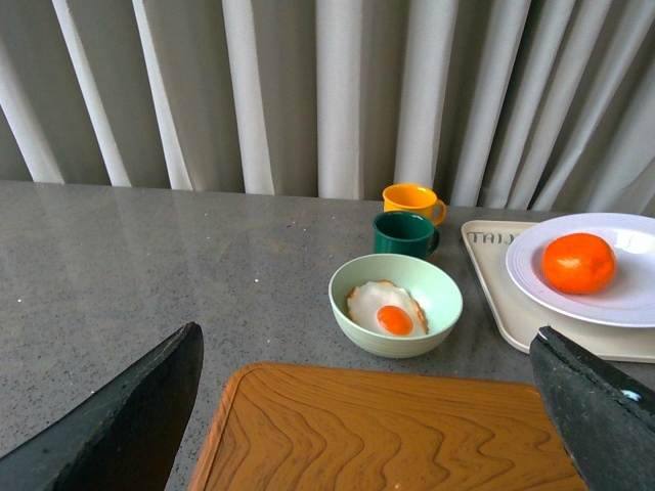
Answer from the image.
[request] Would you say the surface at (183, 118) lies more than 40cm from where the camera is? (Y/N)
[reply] Y.
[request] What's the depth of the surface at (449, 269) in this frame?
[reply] About 52.9cm.
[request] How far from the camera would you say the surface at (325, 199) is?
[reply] About 70.3cm.
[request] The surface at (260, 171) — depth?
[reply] About 68.1cm.
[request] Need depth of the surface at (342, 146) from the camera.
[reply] About 64.0cm.
